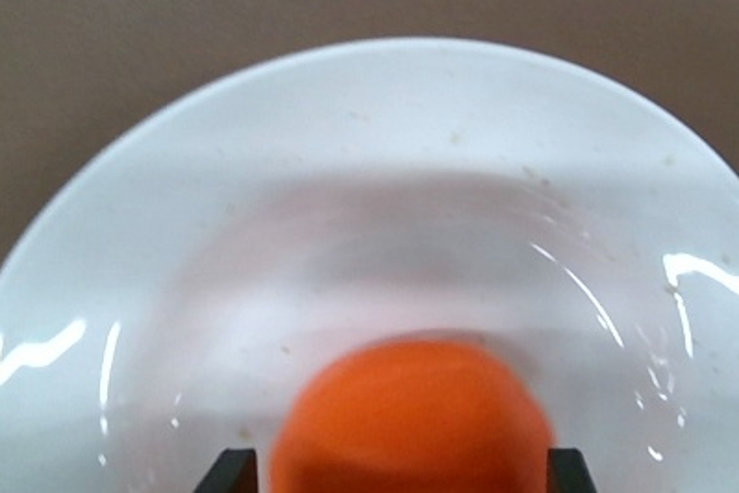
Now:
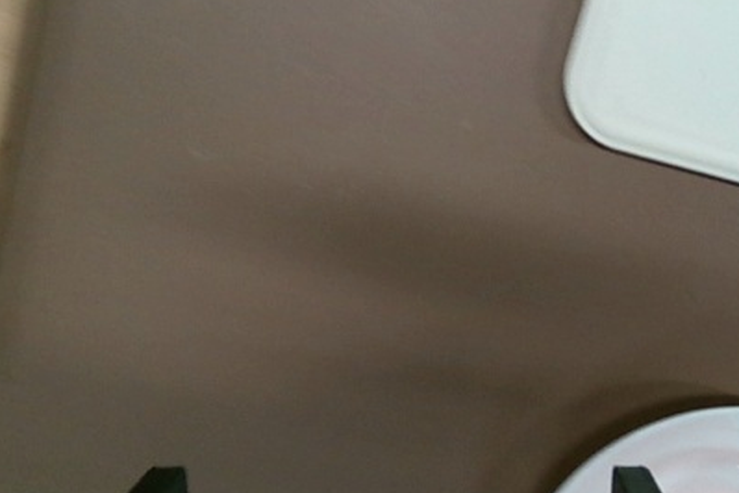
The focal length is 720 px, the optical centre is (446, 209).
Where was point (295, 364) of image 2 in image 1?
out of view
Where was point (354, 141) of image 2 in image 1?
out of view
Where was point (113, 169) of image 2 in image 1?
out of view
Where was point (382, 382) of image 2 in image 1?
out of view
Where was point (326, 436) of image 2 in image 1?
out of view
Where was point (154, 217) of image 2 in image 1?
out of view
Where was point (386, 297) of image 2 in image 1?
out of view
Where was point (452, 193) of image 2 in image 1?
out of view
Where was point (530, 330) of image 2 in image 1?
out of view
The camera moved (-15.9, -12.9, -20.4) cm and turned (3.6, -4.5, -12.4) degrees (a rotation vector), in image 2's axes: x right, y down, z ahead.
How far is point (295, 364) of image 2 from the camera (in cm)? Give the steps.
Same point in image 1: out of view, so can't triangulate
Depth by eye: about 38.4 cm
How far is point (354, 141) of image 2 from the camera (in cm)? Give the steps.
Same point in image 1: out of view, so can't triangulate
Depth by eye: about 36.2 cm
